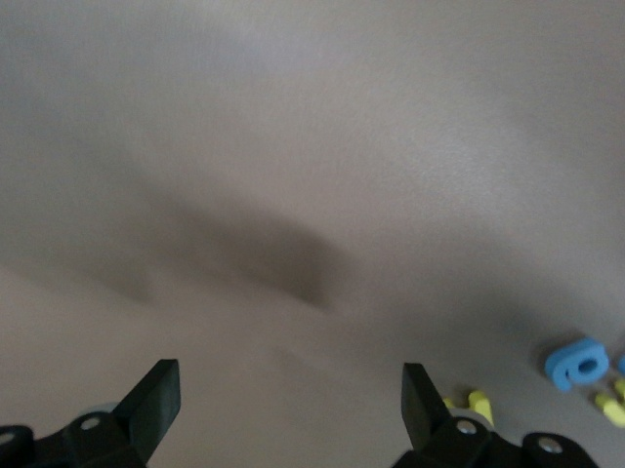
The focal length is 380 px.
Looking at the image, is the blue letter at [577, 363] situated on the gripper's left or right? My answer: right.
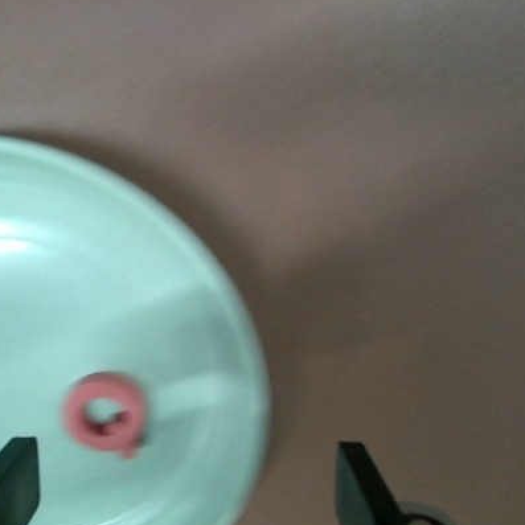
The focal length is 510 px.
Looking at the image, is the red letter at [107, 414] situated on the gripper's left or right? My answer: left.
